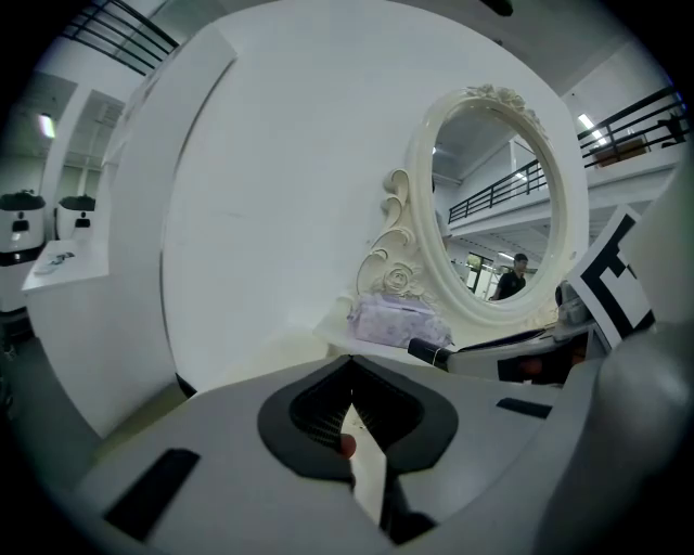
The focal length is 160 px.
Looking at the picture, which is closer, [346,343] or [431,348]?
[431,348]

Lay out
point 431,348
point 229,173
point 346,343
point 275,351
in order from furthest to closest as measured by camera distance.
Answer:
point 229,173 → point 275,351 → point 346,343 → point 431,348

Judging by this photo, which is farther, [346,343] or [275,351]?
[275,351]

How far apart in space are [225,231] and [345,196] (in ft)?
1.223

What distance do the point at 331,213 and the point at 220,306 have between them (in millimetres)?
459

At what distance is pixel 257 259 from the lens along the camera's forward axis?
0.413 meters

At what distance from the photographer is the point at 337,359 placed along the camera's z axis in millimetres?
100

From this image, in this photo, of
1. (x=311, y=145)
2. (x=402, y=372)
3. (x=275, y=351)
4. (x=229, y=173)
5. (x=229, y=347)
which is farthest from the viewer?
(x=229, y=347)

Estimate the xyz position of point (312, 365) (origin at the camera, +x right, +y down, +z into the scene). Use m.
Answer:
(-0.022, 0.055, 0.093)

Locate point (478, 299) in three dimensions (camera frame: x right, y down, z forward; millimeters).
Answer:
(290, 52, 308)

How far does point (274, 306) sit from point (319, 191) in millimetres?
321

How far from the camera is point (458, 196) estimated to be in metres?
4.959

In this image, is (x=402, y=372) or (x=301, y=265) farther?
(x=301, y=265)

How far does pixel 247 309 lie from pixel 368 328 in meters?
0.384

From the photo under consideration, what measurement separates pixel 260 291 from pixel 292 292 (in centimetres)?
9.9

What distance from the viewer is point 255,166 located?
380 mm

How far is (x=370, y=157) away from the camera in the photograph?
339 millimetres

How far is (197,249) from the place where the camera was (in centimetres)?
44.2

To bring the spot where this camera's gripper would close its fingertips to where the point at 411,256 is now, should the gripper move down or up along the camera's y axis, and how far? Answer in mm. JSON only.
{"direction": "up", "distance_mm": 95}

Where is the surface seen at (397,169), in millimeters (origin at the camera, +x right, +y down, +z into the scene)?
(99, -217, 291)

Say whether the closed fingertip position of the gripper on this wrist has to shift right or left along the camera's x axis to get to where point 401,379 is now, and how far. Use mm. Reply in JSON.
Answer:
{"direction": "right", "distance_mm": 19}

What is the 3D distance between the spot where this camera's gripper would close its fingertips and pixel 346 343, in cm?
13.3

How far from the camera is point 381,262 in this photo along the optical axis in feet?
1.103

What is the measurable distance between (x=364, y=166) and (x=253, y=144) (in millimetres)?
350

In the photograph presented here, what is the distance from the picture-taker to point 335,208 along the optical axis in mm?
369

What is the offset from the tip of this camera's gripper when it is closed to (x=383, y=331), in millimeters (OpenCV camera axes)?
(44, 29, 126)

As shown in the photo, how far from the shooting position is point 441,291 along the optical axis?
320mm
